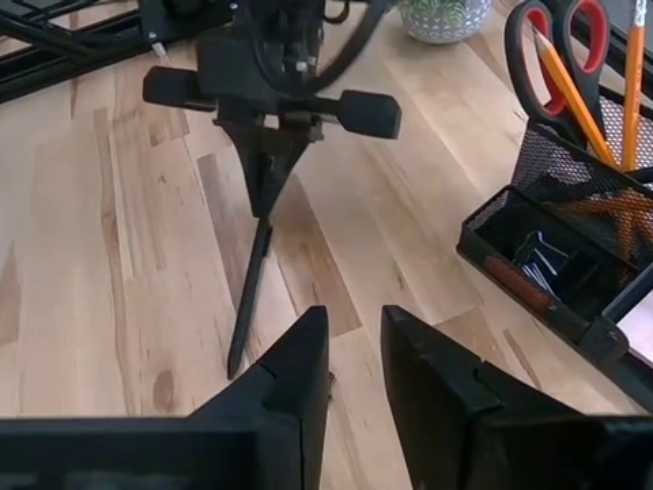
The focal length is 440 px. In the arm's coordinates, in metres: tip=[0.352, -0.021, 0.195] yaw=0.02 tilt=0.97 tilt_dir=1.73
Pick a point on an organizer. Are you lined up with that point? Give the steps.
Organizer: pixel (577, 237)
Spot straight below the gripper: (403, 456)
Offset right in the image ~ 0.131 m
Offset up in the image ~ 0.126 m
Image right, in the arm's axes = (cos(yaw), sin(yaw)) = (cos(0.02), sin(0.02)) = (1.000, 0.020)
Image up, in the arm's axes = (-sin(yaw), cos(yaw)) = (-0.020, 1.000)
Move = offset right * image right + offset up * image up = 0.131 * (1.000, 0.020) + 0.126 * (-0.020, 1.000) = (0.128, 0.129) m
New position = tip + move = (0.352, -0.021) + (0.128, 0.129) = (0.480, 0.108) m
Distance to move = sqrt(0.128**2 + 0.129**2) = 0.182 m
Lined up (within 0.02 m)? 0.182 >= 0.02, so no
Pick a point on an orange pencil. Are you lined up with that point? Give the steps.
Orange pencil: pixel (631, 55)
Spot straight below the gripper: (403, 456)
Offset right in the image ~ 0.152 m
Offset up in the image ~ 0.180 m
Image right, in the arm's axes = (cos(yaw), sin(yaw)) = (cos(0.02), sin(0.02)) = (1.000, 0.020)
Image up, in the arm's axes = (-sin(yaw), cos(yaw)) = (-0.020, 1.000)
Move = offset right * image right + offset up * image up = 0.152 * (1.000, 0.020) + 0.180 * (-0.020, 1.000) = (0.148, 0.183) m
New position = tip + move = (0.352, -0.021) + (0.148, 0.183) = (0.500, 0.162) m
Distance to move = sqrt(0.148**2 + 0.183**2) = 0.235 m
Lined up (within 0.02 m)? 0.235 >= 0.02, so no
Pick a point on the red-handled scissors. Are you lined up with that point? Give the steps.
Red-handled scissors: pixel (553, 25)
Spot straight below the gripper: (403, 456)
Offset right in the image ~ 0.115 m
Offset up in the image ~ 0.204 m
Image right, in the arm's axes = (cos(yaw), sin(yaw)) = (cos(0.02), sin(0.02)) = (1.000, 0.020)
Image up, in the arm's axes = (-sin(yaw), cos(yaw)) = (-0.020, 1.000)
Move = offset right * image right + offset up * image up = 0.115 * (1.000, 0.020) + 0.204 * (-0.020, 1.000) = (0.111, 0.206) m
New position = tip + move = (0.352, -0.021) + (0.111, 0.206) = (0.463, 0.185) m
Distance to move = sqrt(0.111**2 + 0.206**2) = 0.234 m
Lined up (within 0.02 m)? 0.234 >= 0.02, so no
